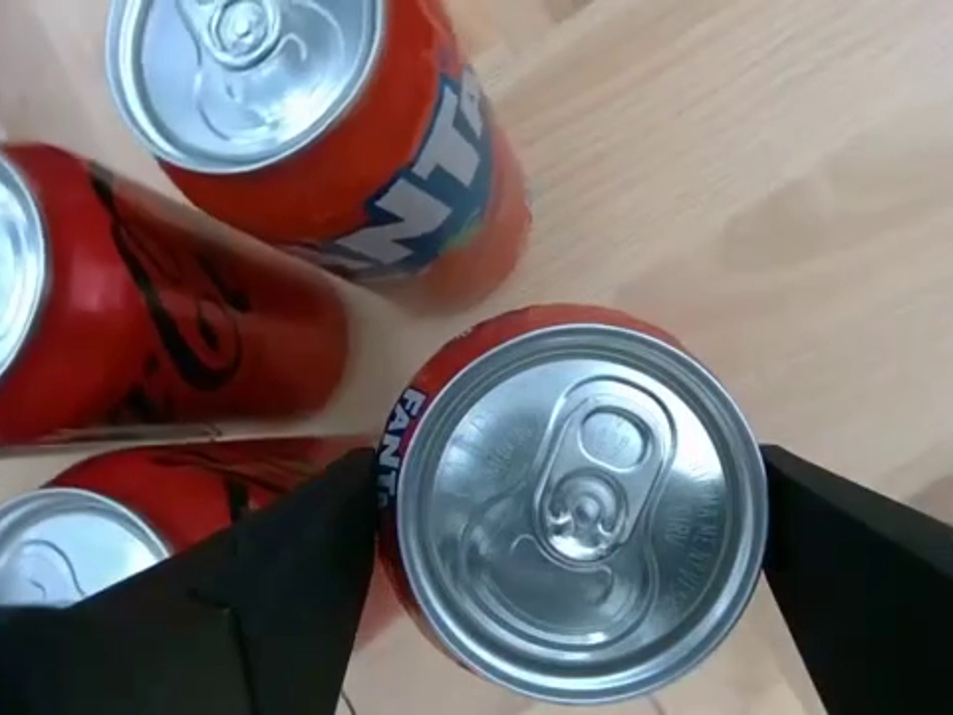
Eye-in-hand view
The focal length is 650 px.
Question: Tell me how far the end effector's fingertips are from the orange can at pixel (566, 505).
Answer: 0.8 inches

